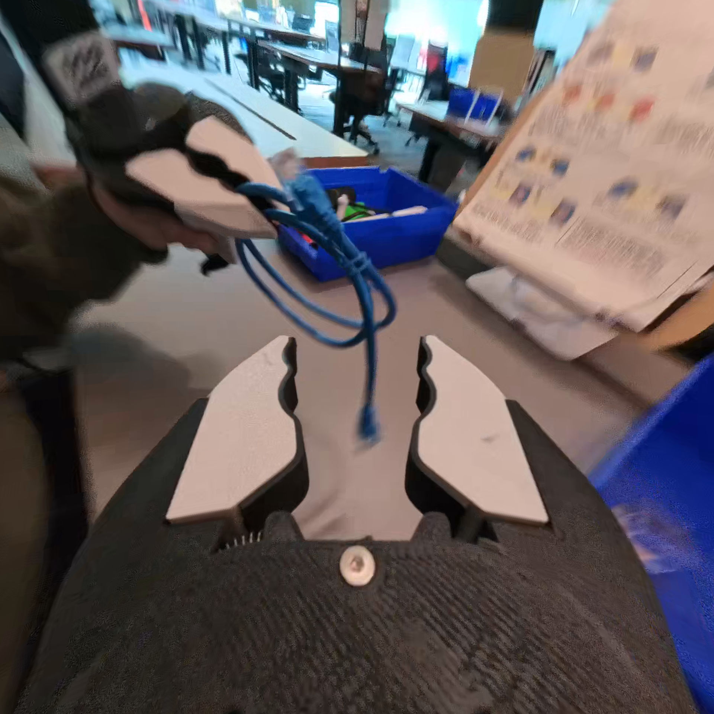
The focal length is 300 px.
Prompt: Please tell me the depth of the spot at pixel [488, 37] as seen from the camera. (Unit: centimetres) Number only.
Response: 151.3

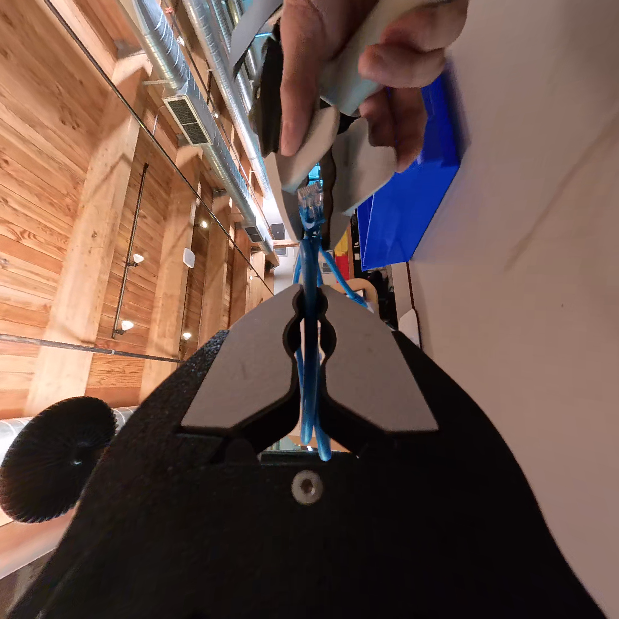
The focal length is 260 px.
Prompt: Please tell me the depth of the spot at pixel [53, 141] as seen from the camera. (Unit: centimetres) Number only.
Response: 243.3

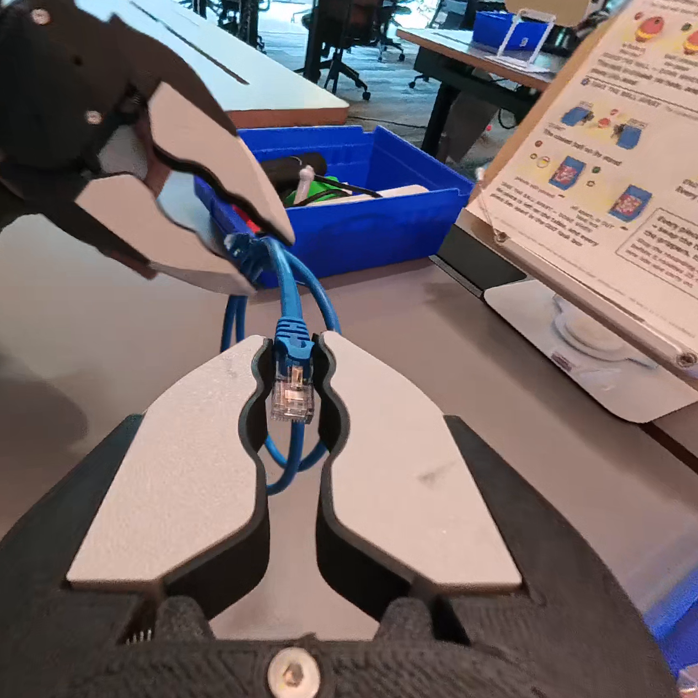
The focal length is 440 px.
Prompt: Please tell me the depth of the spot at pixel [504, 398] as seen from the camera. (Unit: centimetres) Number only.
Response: 46.1

